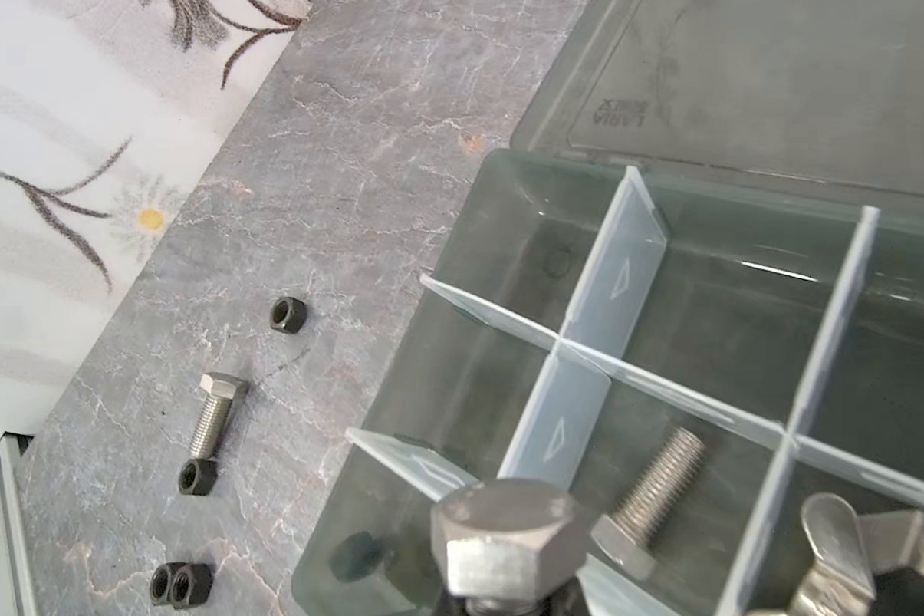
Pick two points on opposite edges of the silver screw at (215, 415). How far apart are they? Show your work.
Real size ≈ 5.3 cm
Edge pixels: (203, 458), (227, 375)
Apparent size = √((227 − 203)² + (458 − 375)²) = 86 px
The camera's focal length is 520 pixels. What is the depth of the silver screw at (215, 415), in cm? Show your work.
Distance = focal length × real size / apparent size = 520 × 5.3 / 86 = 32.0 cm
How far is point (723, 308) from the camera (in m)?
0.206
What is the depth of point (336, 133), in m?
0.390
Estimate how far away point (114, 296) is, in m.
0.512
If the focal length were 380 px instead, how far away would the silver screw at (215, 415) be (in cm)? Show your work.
Distance = focal length × real size / apparent size = 380 × 5.3 / 86 = 23.4 cm
